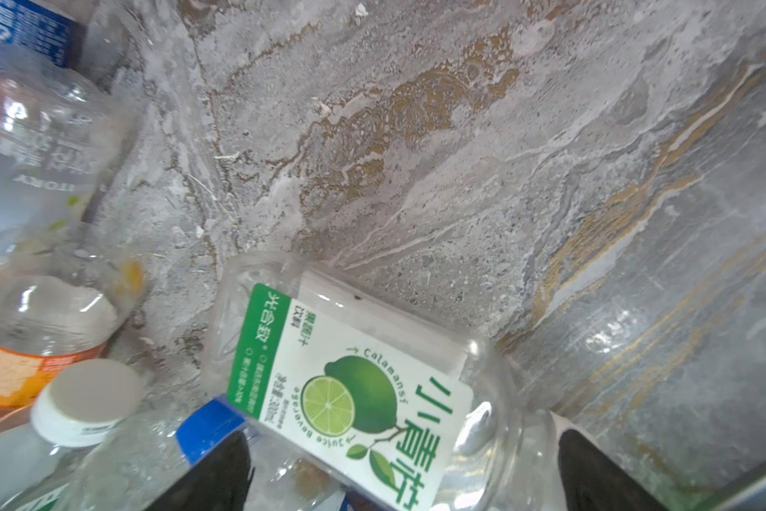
Operator: What forward distance along the gripper's axis separates the fingertips from the blue cap?
Robot: 34 mm
Operator: my fingertips and the lime bottle @ (389, 394), less than 7 mm apart? Answer yes or no.
Robot: no
Operator: how far left-right is the blue cap relative to the hand
Robot: left 80 mm
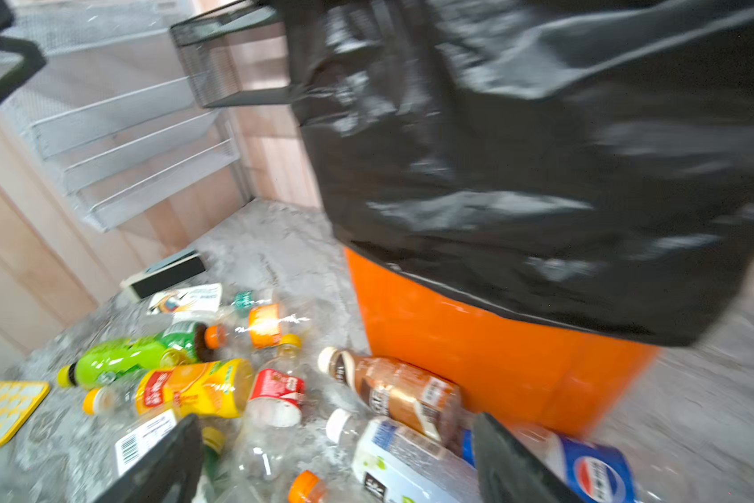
Operator: What forward distance along the gripper's axis separates the fingertips from the orange bin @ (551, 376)?
Robot: 105 mm
Operator: my fingertips and the black bag @ (545, 147), less than 70 mm apart? Answer yes or no.
Robot: no
Operator: how far left-right is the orange bin relative to the hand
Robot: right 171 mm
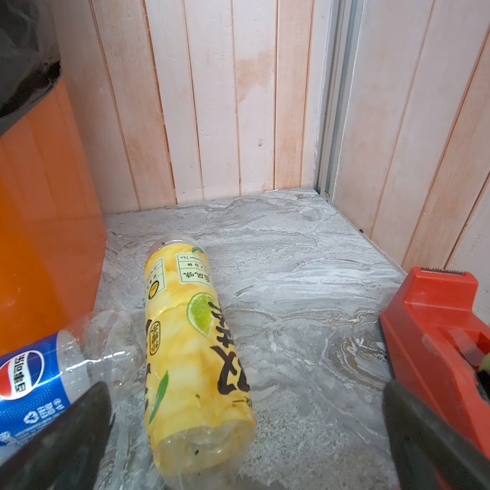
Operator: What forward distance along the gripper's axis separates the fingertips from the yellow lemon tea bottle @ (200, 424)?
Robot: 21 mm
Operator: how far left-right is the yellow lemon tea bottle relative to the hand
Robot: left 20 mm
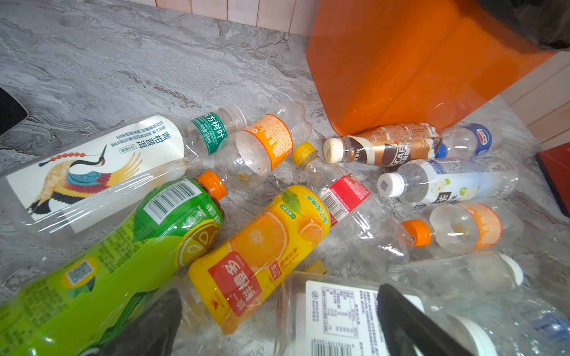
Operator: What forward distance along the gripper's axis separates the fingertips from the yellow orange-juice bottle @ (236, 276)?
Robot: 42 mm
Operator: how far left-right is the yellow orange-juice bottle @ (236, 276) relative to the hand
Robot: left 30 mm
